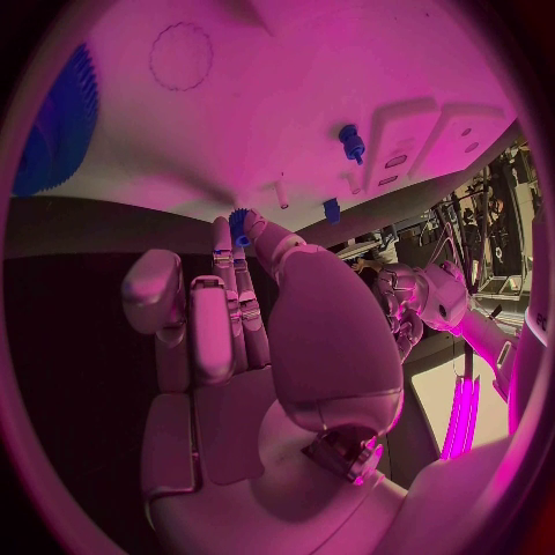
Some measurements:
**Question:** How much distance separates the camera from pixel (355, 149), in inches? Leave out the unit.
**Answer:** 3.2

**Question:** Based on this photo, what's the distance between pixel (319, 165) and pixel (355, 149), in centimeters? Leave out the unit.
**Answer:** 3.9

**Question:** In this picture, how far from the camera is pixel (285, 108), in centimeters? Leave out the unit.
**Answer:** 6.2

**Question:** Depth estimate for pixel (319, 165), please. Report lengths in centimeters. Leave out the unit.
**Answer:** 11.7

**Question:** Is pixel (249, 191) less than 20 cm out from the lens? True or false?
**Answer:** true

